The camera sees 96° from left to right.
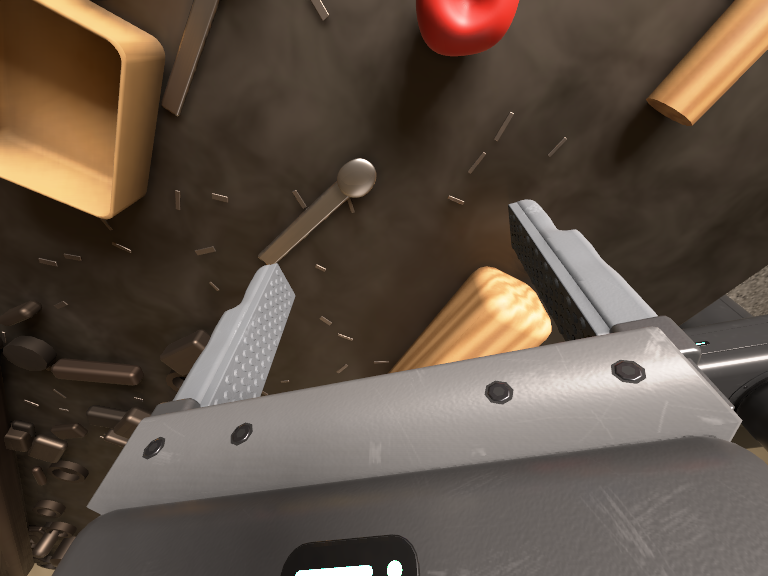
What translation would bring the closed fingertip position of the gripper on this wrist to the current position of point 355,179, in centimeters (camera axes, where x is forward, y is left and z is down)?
(13.0, 2.7, -7.4)

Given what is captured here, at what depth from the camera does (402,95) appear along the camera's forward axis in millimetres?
260

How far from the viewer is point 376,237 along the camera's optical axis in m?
0.331

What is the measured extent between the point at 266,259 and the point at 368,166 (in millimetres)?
139

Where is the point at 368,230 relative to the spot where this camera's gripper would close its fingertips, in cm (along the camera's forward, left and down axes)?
(17.3, 1.8, -3.9)

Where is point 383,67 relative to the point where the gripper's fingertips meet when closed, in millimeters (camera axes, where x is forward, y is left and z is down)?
(95, 4, -143)

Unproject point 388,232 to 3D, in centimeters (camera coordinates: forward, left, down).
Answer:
(32.8, -0.4, -5.2)

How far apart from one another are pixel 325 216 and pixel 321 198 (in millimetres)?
17

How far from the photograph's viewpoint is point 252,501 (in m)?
0.058

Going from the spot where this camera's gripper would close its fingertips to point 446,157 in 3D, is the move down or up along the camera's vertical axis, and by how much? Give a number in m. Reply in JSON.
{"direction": "up", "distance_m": 0.092}

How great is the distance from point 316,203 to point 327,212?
0.040ft

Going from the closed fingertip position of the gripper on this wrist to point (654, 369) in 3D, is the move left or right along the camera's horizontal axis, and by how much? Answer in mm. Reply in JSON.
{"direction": "right", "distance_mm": 40}

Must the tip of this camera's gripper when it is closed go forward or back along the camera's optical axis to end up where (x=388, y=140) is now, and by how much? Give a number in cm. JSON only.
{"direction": "forward", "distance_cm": 12.5}

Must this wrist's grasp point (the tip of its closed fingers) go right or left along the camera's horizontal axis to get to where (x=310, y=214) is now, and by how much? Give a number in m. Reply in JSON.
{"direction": "left", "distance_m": 0.069}

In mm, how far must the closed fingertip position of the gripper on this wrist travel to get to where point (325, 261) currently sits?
205

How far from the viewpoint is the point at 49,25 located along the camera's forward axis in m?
0.235

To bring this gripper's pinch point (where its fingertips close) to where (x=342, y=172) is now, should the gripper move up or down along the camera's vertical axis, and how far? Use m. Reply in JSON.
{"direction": "up", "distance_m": 0.079}

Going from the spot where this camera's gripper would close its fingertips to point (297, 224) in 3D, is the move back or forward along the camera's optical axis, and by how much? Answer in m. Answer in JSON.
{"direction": "forward", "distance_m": 0.164}

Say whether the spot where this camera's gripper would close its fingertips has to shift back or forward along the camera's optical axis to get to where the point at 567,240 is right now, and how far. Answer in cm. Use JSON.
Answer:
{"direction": "back", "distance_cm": 4.6}

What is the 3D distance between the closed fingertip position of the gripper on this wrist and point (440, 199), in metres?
0.173
